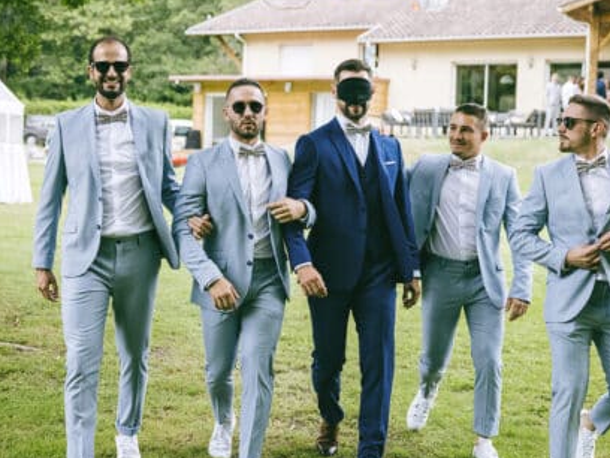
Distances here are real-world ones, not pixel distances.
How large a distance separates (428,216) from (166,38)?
45.5 metres

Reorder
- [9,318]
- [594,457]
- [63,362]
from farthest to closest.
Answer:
[9,318] → [63,362] → [594,457]

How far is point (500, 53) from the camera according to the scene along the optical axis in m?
30.8

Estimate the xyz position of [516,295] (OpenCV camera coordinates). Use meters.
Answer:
(1.18, 0.37, 5.17)

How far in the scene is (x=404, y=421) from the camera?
6110 millimetres

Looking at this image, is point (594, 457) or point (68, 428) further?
point (594, 457)

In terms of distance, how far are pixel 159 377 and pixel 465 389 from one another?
2317 mm

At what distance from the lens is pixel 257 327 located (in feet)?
15.6

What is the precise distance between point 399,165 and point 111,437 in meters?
2.40

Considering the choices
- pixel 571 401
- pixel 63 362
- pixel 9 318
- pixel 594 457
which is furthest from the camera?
pixel 9 318

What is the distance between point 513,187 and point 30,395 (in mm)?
3579

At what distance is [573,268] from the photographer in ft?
14.8

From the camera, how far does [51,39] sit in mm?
46536

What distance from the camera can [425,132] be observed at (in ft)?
94.7

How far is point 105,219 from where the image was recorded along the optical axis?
4.77 meters

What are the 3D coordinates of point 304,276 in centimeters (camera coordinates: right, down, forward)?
(0, 24, 465)

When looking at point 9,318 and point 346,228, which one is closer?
point 346,228

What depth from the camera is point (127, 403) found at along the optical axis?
5.16 metres

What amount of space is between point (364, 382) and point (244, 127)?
1.47 meters

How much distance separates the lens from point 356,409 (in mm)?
6441

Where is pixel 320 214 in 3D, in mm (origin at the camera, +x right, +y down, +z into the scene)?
(84, -75, 4917)

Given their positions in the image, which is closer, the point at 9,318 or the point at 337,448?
the point at 337,448

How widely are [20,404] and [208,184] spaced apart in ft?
7.86
